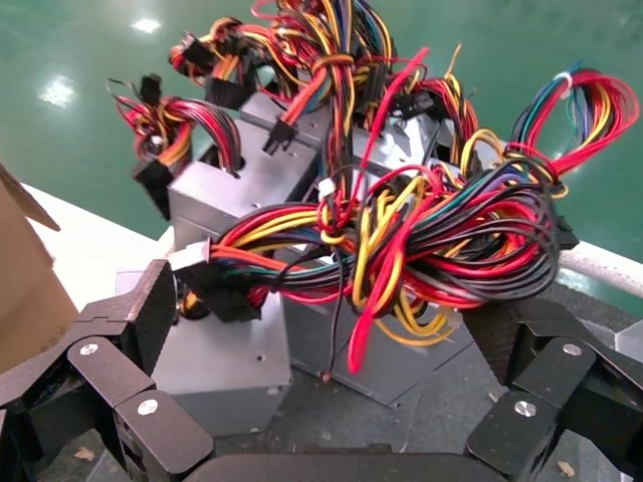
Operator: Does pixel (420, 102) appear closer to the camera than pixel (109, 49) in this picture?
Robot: Yes
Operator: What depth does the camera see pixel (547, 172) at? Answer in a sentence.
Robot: It's 24.0 cm away.
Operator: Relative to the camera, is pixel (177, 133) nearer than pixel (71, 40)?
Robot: Yes
